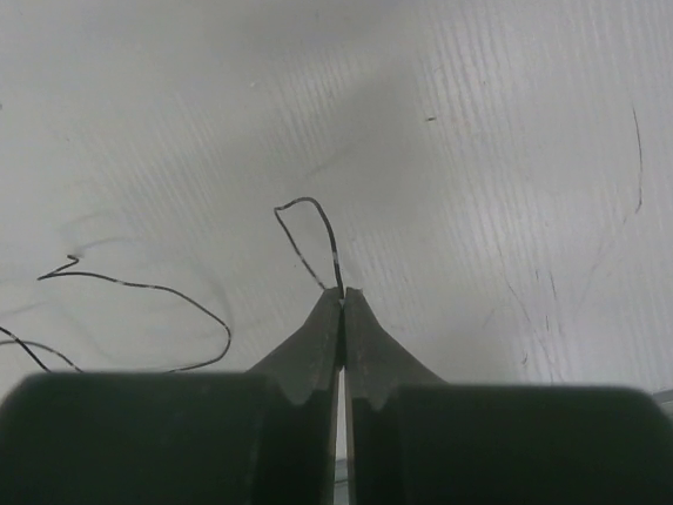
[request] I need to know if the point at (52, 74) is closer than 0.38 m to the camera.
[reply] yes
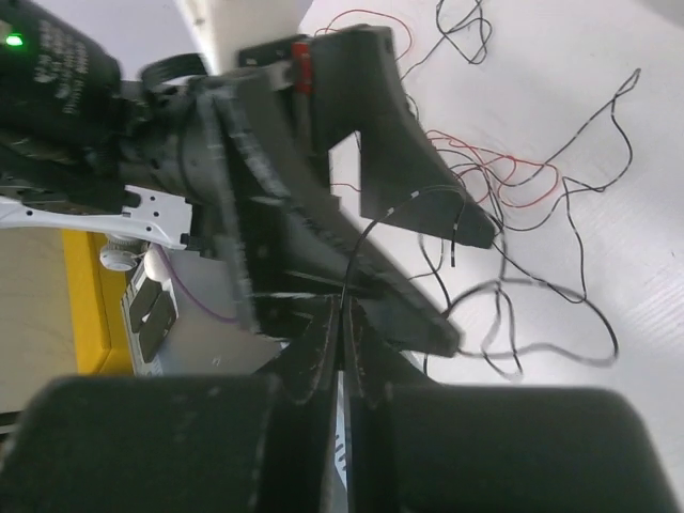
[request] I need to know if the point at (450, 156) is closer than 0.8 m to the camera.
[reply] yes
